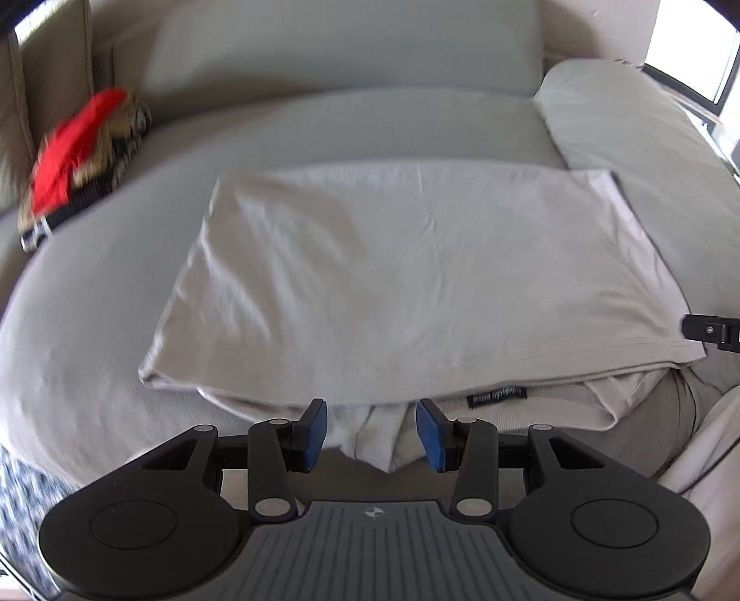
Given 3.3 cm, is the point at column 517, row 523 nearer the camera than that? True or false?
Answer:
False.
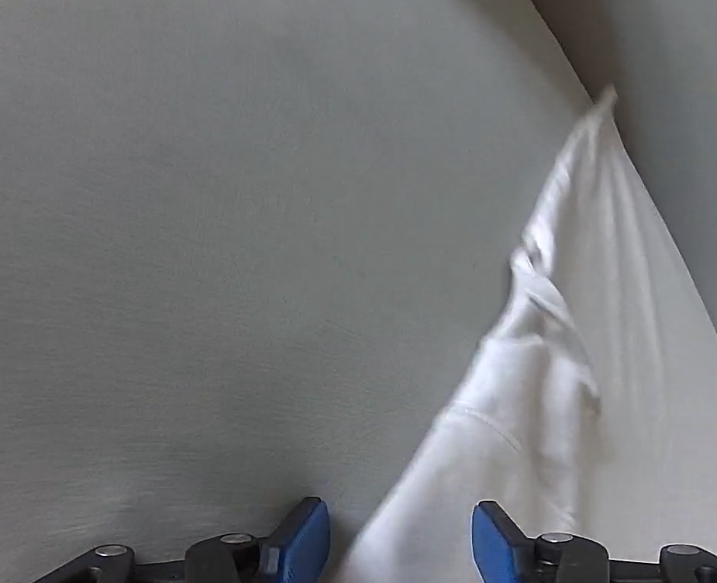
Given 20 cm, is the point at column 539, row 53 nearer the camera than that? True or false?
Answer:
False.
